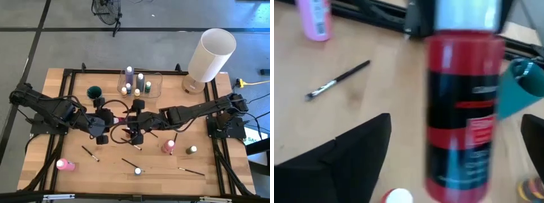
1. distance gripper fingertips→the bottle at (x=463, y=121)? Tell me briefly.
About 28 mm straight-line.
